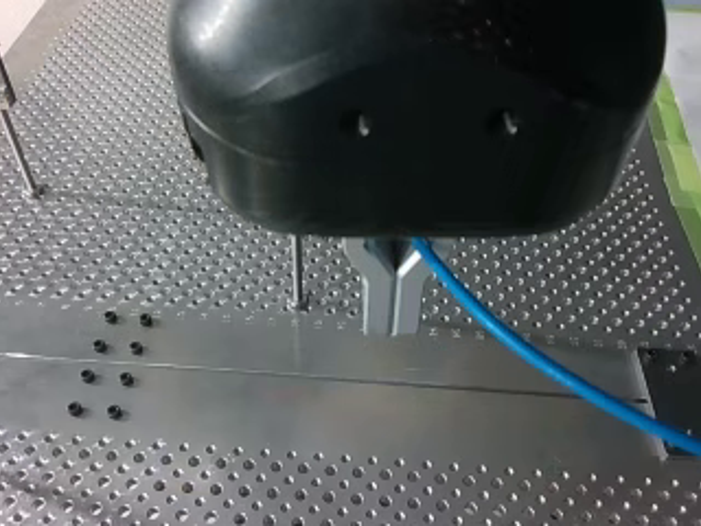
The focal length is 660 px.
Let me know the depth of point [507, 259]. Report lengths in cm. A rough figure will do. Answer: roughly 64 cm
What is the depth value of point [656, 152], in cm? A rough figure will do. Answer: roughly 76 cm
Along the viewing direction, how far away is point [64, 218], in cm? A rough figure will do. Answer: roughly 65 cm
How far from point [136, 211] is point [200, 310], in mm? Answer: roughly 149 mm
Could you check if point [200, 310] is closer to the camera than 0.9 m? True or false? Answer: true
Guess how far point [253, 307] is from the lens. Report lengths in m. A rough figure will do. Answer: roughly 0.58 m
